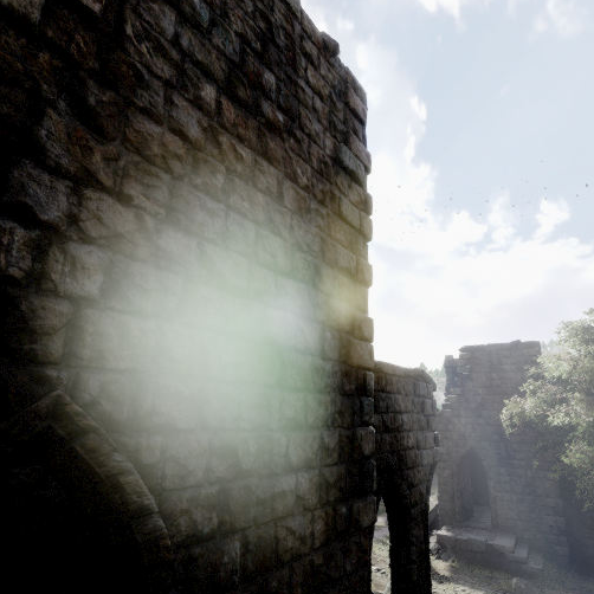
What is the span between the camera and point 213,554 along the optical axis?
3.02 metres

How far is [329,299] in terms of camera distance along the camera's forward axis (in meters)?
4.94

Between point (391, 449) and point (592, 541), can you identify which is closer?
point (391, 449)

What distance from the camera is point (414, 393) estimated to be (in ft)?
31.0

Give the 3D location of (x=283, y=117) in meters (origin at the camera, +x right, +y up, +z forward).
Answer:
(-0.15, 2.21, 4.76)

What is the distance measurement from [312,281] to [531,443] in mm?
20224

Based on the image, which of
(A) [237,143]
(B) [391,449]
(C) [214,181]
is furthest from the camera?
(B) [391,449]

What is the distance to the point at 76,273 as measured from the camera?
260 cm

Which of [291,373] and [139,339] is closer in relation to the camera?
[139,339]

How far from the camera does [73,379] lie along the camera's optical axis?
248cm

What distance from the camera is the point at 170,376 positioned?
300 centimetres

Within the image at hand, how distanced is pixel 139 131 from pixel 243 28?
2225mm

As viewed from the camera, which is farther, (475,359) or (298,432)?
(475,359)

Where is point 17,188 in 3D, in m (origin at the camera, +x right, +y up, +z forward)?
(-1.68, 0.65, 2.42)

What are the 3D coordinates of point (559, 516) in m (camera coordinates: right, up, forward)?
(12.86, -10.77, 17.46)

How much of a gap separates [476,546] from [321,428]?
60.4ft

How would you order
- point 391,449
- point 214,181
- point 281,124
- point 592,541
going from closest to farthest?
point 214,181, point 281,124, point 391,449, point 592,541

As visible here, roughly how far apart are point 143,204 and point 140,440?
1779mm

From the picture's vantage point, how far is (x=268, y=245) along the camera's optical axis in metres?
4.15

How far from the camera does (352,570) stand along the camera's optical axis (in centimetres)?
440

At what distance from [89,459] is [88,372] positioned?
55 cm

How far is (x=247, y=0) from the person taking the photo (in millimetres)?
4567

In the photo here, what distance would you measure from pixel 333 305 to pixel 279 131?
2241 mm
